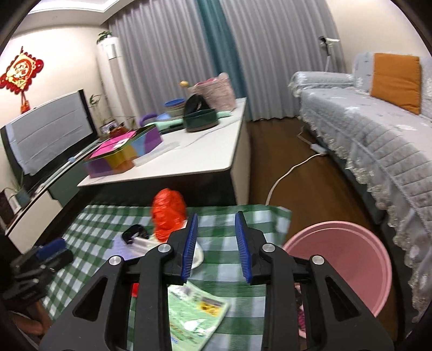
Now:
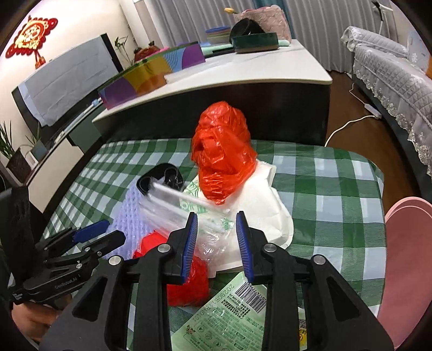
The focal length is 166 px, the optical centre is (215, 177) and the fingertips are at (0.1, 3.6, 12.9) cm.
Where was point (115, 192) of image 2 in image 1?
[104, 243]
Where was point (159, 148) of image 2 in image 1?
[132, 212]
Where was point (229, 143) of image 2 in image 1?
[168, 214]
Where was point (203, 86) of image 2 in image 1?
[156, 176]
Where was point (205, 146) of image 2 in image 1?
[156, 216]
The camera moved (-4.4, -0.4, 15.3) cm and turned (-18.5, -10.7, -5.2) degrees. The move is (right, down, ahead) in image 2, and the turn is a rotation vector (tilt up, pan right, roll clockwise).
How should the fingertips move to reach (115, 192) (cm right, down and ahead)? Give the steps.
Same point in image 1: (104, 243)
Lens distortion: too large to triangulate
Depth ≈ 26.8 cm
Right of the camera ≈ -18.7 cm
Down from the camera ≈ 2.8 cm
From the fingertips = (right, down, depth) − fingertips = (-18.7, 2.8, 26.8) − (0.1, 3.6, 12.9) = (-18.8, -0.8, 13.9) cm
Between the fingers? no
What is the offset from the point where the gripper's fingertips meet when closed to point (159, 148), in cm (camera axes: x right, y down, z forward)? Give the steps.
Same point in image 1: (132, 212)
Lens distortion: too large to triangulate
Depth ≈ 31.6 cm
Right of the camera ≈ -11.3 cm
Down from the camera ≈ -5.9 cm
From the fingertips = (right, down, depth) − fingertips = (-11.3, -5.9, 31.6) − (0.1, 3.6, 12.9) = (-11.4, -9.5, 18.7) cm
Between the fingers? no
